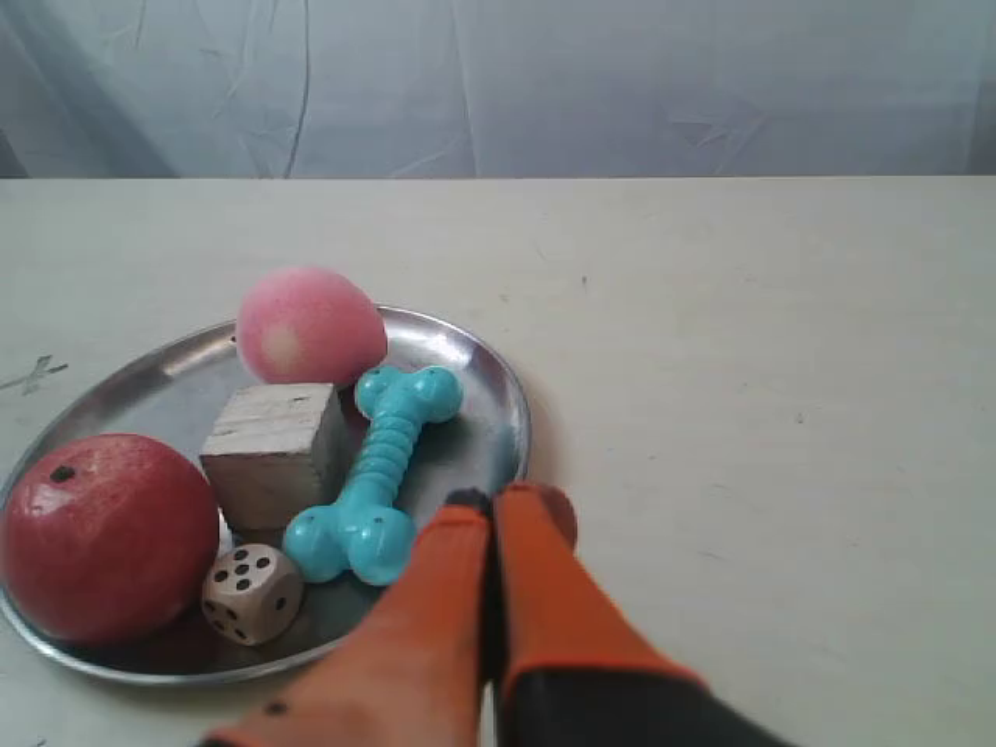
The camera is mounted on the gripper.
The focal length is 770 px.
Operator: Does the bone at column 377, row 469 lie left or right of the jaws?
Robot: Left
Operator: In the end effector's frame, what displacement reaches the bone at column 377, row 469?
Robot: Left by 2.0 inches; down by 4.1 inches; forward by 8.2 inches
